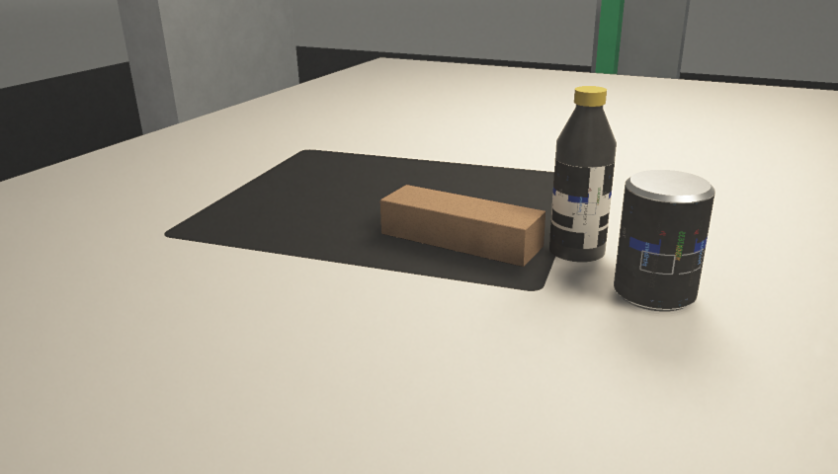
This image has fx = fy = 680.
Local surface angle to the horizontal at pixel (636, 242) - 90 degrees
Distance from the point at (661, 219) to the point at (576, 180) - 113 millimetres
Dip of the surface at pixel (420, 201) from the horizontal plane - 1 degree
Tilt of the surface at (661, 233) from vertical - 0 degrees
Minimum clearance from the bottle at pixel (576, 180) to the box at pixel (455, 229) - 6 millimetres
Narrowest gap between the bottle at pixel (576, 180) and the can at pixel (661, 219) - 41 millimetres
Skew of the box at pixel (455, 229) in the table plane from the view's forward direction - 59 degrees
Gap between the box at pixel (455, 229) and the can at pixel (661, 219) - 89 millimetres
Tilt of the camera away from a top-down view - 65 degrees
